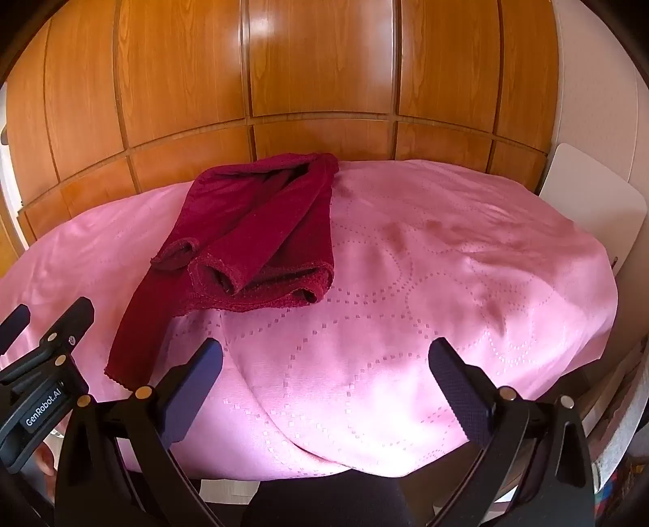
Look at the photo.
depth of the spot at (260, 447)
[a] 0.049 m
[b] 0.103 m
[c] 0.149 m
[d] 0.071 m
c
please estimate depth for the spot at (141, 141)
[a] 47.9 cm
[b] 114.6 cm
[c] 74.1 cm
a
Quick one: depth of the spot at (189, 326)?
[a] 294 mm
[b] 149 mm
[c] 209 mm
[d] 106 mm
c
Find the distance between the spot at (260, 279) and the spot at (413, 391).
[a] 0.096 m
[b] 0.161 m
b
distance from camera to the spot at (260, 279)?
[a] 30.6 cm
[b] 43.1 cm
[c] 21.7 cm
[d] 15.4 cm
c
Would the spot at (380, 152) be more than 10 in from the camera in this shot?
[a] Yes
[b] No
a
